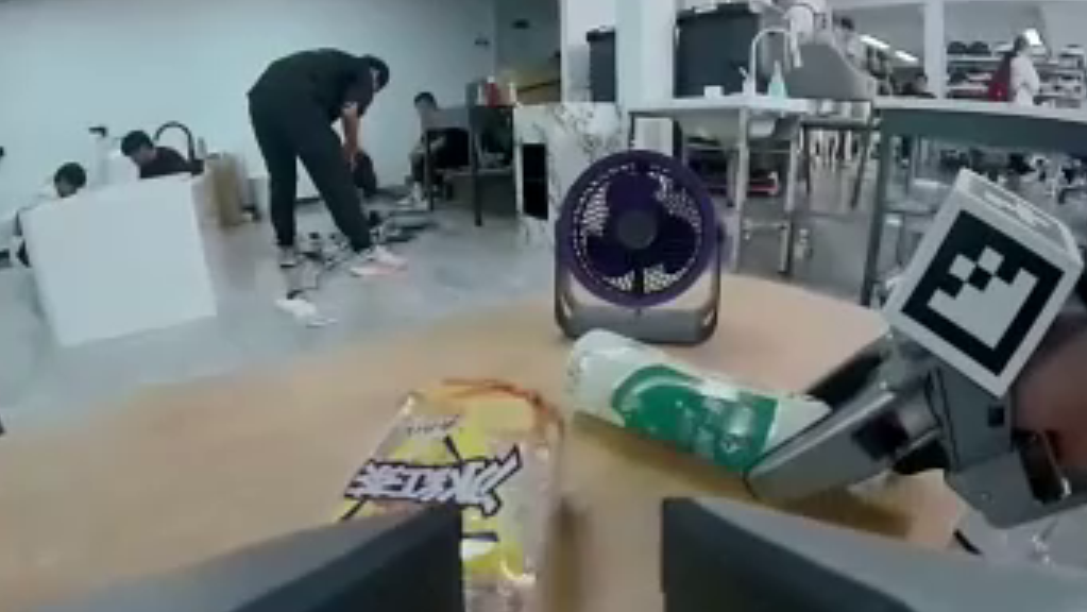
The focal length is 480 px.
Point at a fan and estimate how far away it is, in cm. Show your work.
Location: (635, 231)
Endpoints: (559, 247), (718, 247)
Size in pixels = 718 - 559 = 159 px
Actual size ≈ 15.2 cm
Distance = focal length × actual size / size in pixels = 480 × 15.2 / 159 = 45.9 cm
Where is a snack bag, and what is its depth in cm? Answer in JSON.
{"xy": [473, 444], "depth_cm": 21.0}
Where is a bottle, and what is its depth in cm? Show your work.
Location: (623, 384)
Endpoints: (679, 444), (703, 371)
Size in pixels = √((703 - 679)² + (444 - 371)²) = 77 px
Actual size ≈ 5.0 cm
Distance = focal length × actual size / size in pixels = 480 × 5.0 / 77 = 31.2 cm
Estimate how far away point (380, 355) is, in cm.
46.7
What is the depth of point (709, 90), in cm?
228.1
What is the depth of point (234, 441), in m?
0.324
